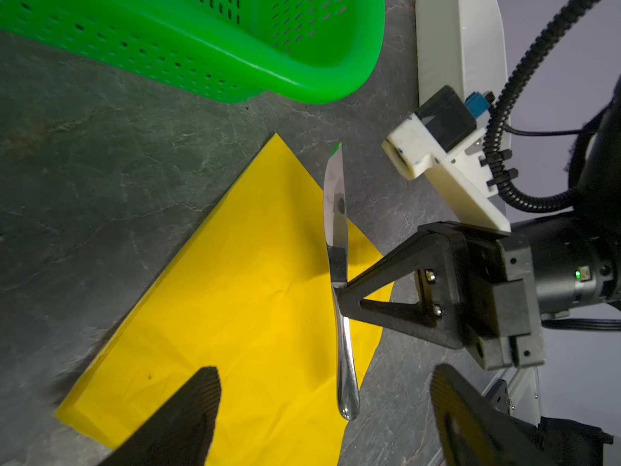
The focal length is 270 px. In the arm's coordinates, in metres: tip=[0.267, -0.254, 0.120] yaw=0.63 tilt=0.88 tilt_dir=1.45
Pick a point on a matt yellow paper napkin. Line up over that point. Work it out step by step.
Matt yellow paper napkin: at (224, 305)
Going straight down, the gripper lands at: (215, 332)
Gap right in the picture ≈ 0.004 m
Gap up in the picture ≈ 0.016 m
Picture right, in the arm's axes = (cos(yaw), sin(yaw)) = (cos(0.63), sin(0.63)) = (0.808, 0.589)
Picture up, in the arm's axes = (-sin(yaw), cos(yaw)) = (-0.589, 0.808)
Move = gap right × picture right + gap up × picture up = 0.004 × (0.808, 0.589) + 0.016 × (-0.589, 0.808) = (-0.006, 0.015) m
Goal = tip + move = (0.267, -0.254) + (-0.006, 0.015) = (0.261, -0.239) m
Distance to move = √((-0.006)² + 0.015²) = 0.016 m
Lined up to begin with (within 0.02 m)? 0.016 < 0.02, so yes
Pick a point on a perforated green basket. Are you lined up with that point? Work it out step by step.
Perforated green basket: at (182, 53)
Going straight down, the gripper lands at: (215, 332)
Gap right in the picture ≈ -0.047 m
Gap up in the picture ≈ 0.106 m
Picture right, in the arm's axes = (cos(yaw), sin(yaw)) = (cos(0.63), sin(0.63)) = (0.808, 0.589)
Picture up, in the arm's axes = (-sin(yaw), cos(yaw)) = (-0.589, 0.808)
Move = gap right × picture right + gap up × picture up = -0.047 × (0.808, 0.589) + 0.106 × (-0.589, 0.808) = (-0.100, 0.058) m
Goal = tip + move = (0.267, -0.254) + (-0.100, 0.058) = (0.167, -0.196) m
Distance to move = √((-0.100)² + 0.058²) = 0.116 m
Lined up (within 0.02 m)? 0.116 ≥ 0.02, so no
